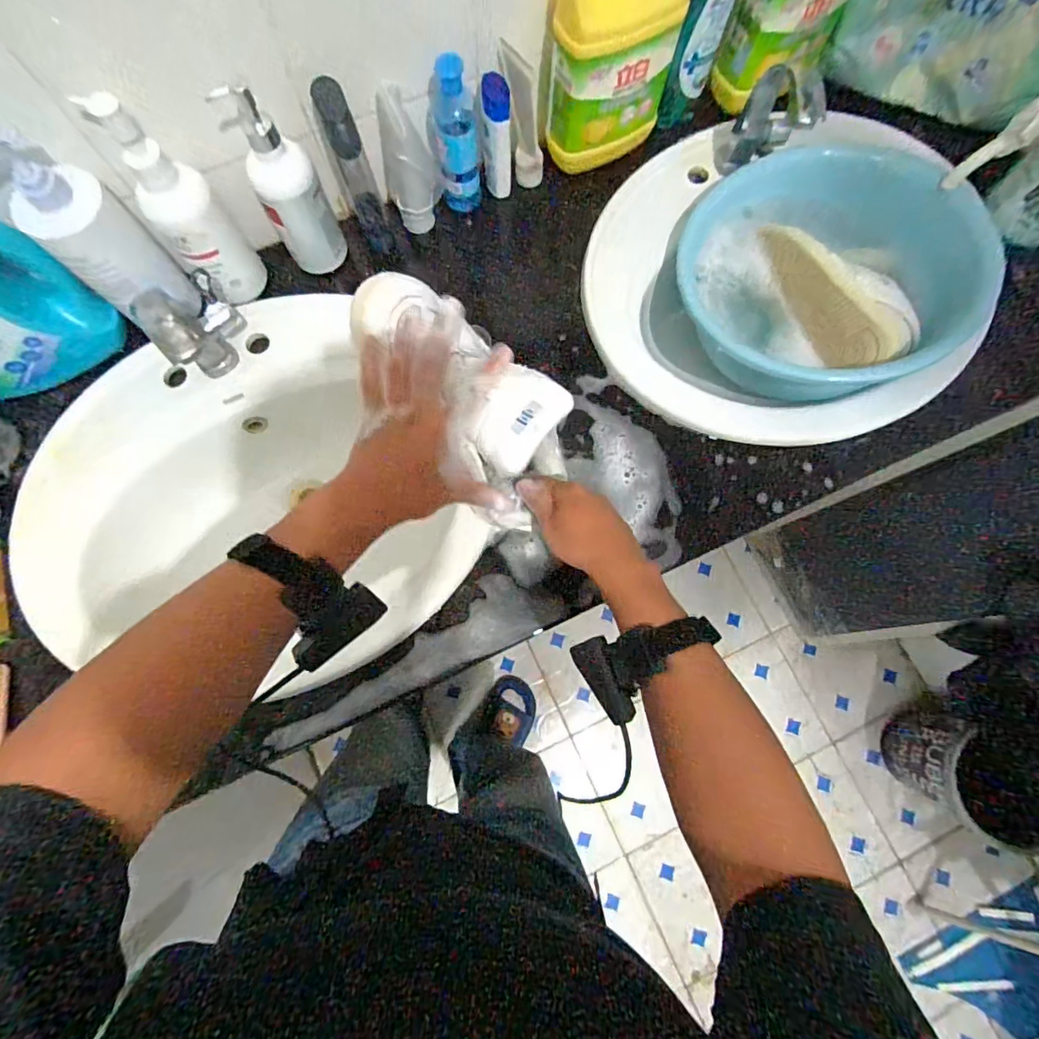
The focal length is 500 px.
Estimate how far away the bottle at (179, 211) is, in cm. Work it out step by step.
Edges: (97, 92), (246, 303)
True span ≈ 26.6 cm
Apparent span = √((246 - 97)² + (303 - 92)²) = 258 px
Distance from the camera = focal length · true span / apparent span = 500 · 26.6 / 258 = 51.6 cm
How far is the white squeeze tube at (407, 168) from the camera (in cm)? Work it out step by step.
Edges: (391, 84), (420, 235)
True span ≈ 18.2 cm
Apparent span = √((420 - 391)² + (235 - 84)²) = 154 px
Distance from the camera = focal length · true span / apparent span = 500 · 18.2 / 154 = 59.1 cm
